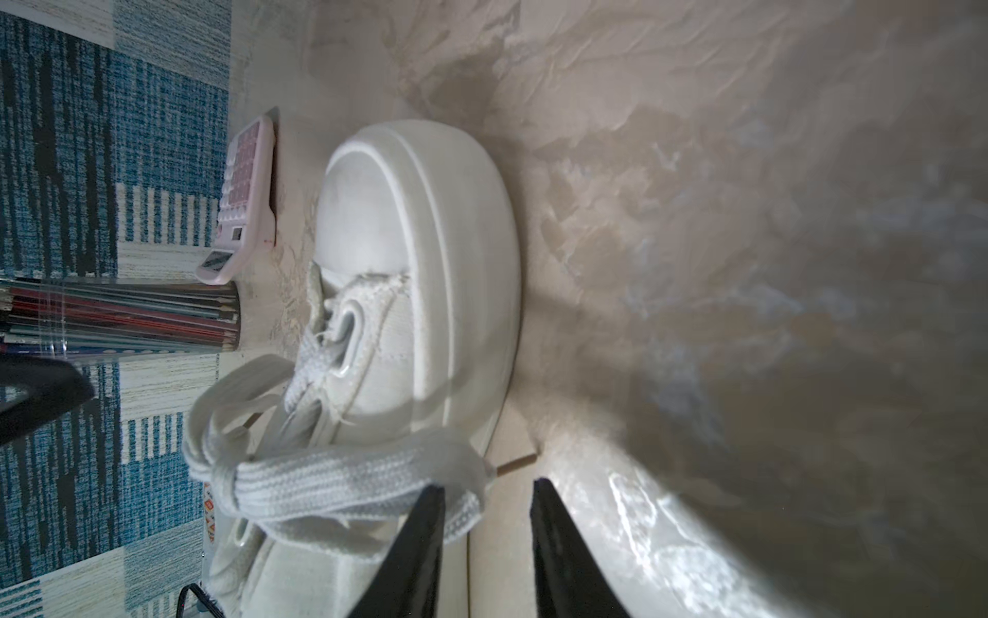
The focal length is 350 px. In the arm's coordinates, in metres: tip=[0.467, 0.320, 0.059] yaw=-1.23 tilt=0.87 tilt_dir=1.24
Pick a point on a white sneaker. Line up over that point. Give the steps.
White sneaker: pixel (396, 389)
Going straight down, the gripper lands at: (484, 503)
Offset right in the picture: about -0.026 m
Offset up in the picture: about 0.027 m
Picture right, in the arm's axes = (cos(yaw), sin(yaw)) = (cos(-1.23), sin(-1.23)) = (0.334, -0.942)
Picture up, in the arm's axes = (-sin(yaw), cos(yaw)) = (0.942, 0.334)
Move = offset right * picture right + offset up * picture up = -0.026 * (0.334, -0.942) + 0.027 * (0.942, 0.334) = (0.017, 0.034) m
New position = tip + move = (0.467, 0.320) + (0.017, 0.034) = (0.484, 0.354) m
Length of the move = sqrt(0.017^2 + 0.034^2) = 0.038 m
Already lined up (within 0.02 m)? 0.038 >= 0.02, so no
